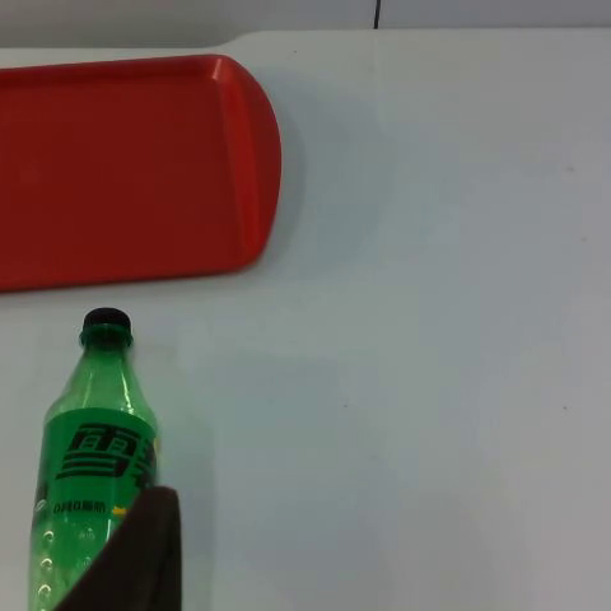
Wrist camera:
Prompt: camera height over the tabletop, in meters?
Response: 0.386 meters

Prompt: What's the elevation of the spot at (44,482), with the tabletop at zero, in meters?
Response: 0.053 meters

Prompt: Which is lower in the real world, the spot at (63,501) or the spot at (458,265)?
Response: the spot at (458,265)

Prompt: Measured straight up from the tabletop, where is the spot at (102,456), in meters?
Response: 0.059 meters

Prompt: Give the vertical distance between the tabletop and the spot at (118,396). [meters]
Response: 0.052 meters

